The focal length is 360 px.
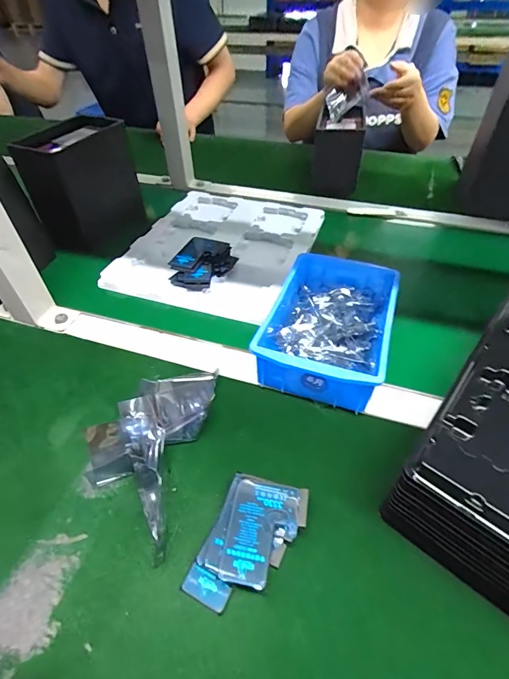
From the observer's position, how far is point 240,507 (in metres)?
0.29

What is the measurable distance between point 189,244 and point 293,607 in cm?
45.4

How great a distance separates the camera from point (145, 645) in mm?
251

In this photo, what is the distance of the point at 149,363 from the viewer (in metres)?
0.43

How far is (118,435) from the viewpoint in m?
0.33

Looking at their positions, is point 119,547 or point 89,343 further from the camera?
point 89,343

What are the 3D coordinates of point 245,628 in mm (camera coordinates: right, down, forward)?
(-7, 205, 257)

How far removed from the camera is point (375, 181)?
0.83 meters

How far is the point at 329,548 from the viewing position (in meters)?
0.29

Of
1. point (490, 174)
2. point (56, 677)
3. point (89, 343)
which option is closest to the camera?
point (56, 677)

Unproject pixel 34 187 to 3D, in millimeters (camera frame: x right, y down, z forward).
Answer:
(-320, -221, 526)

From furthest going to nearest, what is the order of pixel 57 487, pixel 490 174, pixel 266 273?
pixel 490 174 > pixel 266 273 > pixel 57 487

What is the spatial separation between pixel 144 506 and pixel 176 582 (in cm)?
6.7

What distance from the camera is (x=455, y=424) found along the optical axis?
26.9 cm

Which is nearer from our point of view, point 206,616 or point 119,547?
point 206,616

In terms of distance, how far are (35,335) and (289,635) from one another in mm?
441

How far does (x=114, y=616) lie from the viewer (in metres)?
0.26

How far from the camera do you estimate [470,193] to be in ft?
2.18

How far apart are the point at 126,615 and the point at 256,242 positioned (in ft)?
1.73

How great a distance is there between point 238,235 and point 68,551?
0.50 metres

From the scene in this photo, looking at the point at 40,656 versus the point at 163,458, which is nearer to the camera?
the point at 40,656

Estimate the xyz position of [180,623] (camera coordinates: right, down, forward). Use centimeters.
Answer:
(-5.3, 20.4, 26.0)

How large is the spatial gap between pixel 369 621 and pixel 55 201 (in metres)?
0.64
